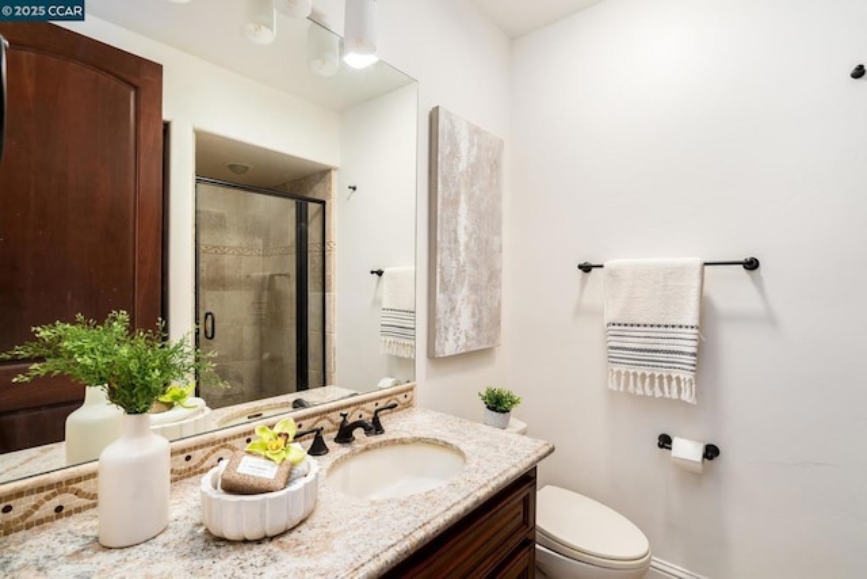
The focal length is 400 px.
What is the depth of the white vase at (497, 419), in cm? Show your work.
Endpoints: (483, 415), (510, 420)
Actual size ≈ 11.2 cm
Apparent size = sqrt((510 - 483)^2 + (420 - 415)^2) = 27 px
Depth = focal length * actual size / apparent size = 400 * 11.2 / 27 = 165.9 cm
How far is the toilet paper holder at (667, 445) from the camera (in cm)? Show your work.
Endpoints: (657, 440), (720, 454)
Actual size ≈ 24.1 cm
Apparent size = sqrt((720 - 657)^2 + (454 - 440)^2) = 65 px
Depth = focal length * actual size / apparent size = 400 * 24.1 / 65 = 148.3 cm
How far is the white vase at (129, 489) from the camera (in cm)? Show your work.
Endpoints: (135, 414), (132, 545)
Actual size ≈ 23.0 cm
Apparent size = sqrt((135 - 132)^2 + (545 - 414)^2) = 131 px
Depth = focal length * actual size / apparent size = 400 * 23.0 / 131 = 70.2 cm
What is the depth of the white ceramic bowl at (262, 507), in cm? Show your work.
Endpoints: (200, 497), (318, 497)
Actual size ≈ 20.9 cm
Apparent size = 318 - 200 = 118 px
Depth = focal length * actual size / apparent size = 400 * 20.9 / 118 = 70.8 cm
